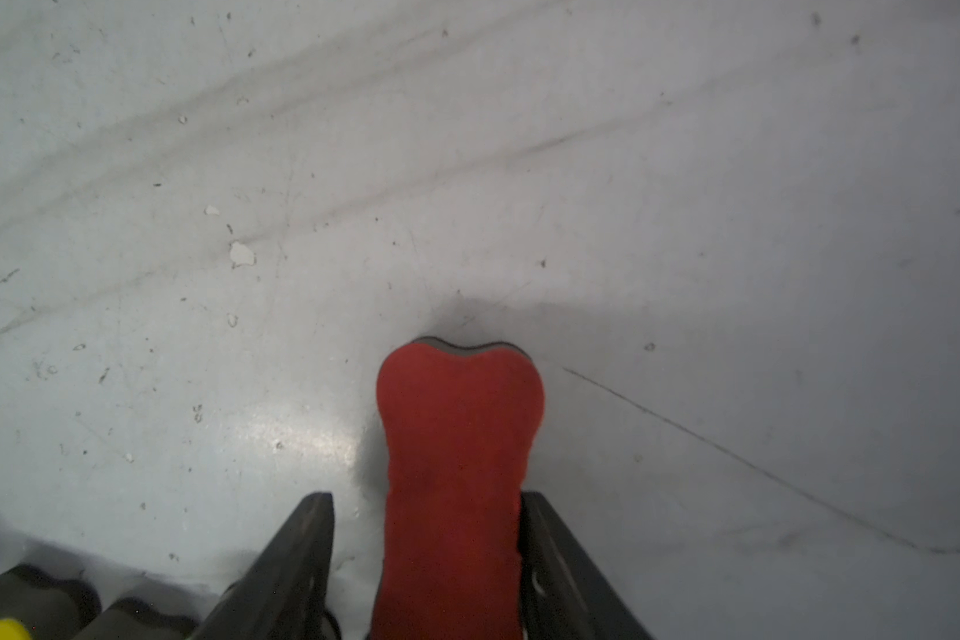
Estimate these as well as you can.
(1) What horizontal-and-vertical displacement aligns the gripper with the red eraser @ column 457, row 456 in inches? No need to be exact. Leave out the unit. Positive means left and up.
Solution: (0, 1)
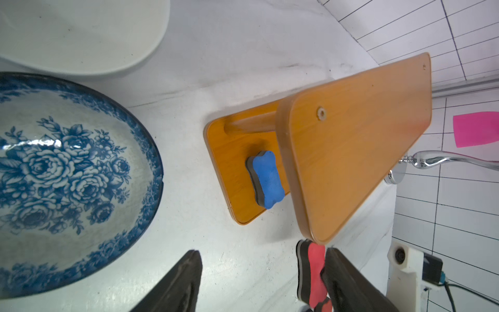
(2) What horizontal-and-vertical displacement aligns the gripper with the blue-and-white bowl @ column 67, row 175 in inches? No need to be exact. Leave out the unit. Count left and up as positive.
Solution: (6, 0)
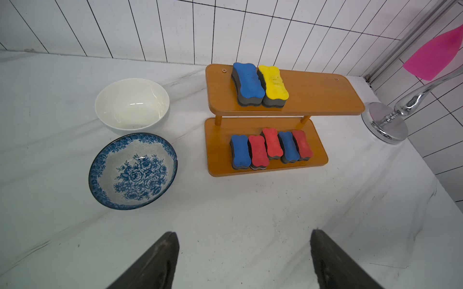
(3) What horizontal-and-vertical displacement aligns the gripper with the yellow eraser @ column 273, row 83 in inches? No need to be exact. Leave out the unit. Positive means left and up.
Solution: (-2, 2)
